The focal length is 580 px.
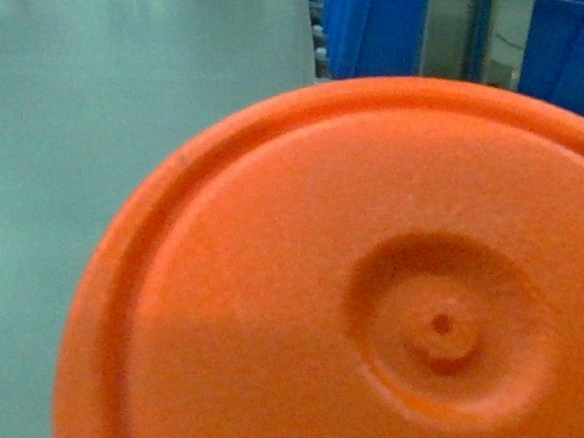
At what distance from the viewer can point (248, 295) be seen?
0.249 feet

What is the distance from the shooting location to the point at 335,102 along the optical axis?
8.7cm

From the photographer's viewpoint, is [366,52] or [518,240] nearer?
[518,240]

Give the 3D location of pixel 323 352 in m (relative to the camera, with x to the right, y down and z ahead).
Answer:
(0.004, 0.017, 0.073)

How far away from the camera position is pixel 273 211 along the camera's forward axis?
80 millimetres

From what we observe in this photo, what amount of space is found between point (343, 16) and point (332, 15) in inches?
4.00

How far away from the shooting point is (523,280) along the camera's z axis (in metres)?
0.076

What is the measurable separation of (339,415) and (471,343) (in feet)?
0.062

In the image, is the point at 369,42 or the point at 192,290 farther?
the point at 369,42

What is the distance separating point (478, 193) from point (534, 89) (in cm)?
83.5

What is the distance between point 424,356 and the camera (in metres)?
0.073

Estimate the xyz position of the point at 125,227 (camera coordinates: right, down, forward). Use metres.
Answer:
(-0.023, 0.001, 0.081)

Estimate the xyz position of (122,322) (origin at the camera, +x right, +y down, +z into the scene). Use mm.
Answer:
(-22, 13, 76)

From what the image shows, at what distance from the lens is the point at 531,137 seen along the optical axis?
84 millimetres

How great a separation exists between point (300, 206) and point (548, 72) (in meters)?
0.843

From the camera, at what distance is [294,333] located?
0.074 metres

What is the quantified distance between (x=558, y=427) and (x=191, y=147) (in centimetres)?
6.1

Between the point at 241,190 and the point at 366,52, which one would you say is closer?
the point at 241,190

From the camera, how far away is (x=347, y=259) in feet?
0.252

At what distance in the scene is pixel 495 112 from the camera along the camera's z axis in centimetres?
8.6

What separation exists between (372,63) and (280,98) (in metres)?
0.771
